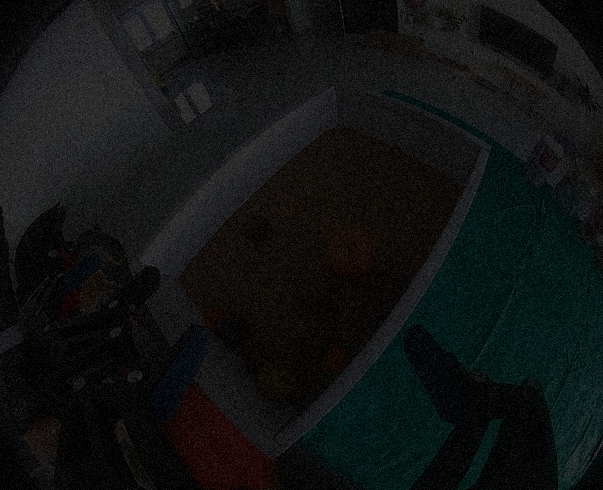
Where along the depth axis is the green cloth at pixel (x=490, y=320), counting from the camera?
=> Close to 254 mm.
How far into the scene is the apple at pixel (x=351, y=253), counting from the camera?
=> That's 290 mm.
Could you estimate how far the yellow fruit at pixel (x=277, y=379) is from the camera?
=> I'd estimate 259 mm.
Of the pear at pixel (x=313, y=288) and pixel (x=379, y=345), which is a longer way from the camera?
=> The farther one is the pear at pixel (x=313, y=288).
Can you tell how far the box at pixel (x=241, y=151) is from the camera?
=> 343 mm.
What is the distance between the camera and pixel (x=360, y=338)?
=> Approximately 287 mm.
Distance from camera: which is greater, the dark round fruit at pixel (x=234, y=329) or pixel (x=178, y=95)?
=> Pixel (x=178, y=95) is more distant.
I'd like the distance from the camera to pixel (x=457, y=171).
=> Somewhere near 316 mm.
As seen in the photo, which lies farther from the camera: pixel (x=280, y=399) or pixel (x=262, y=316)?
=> The farther one is pixel (x=262, y=316).
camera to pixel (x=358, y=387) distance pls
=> Maybe 265 mm.
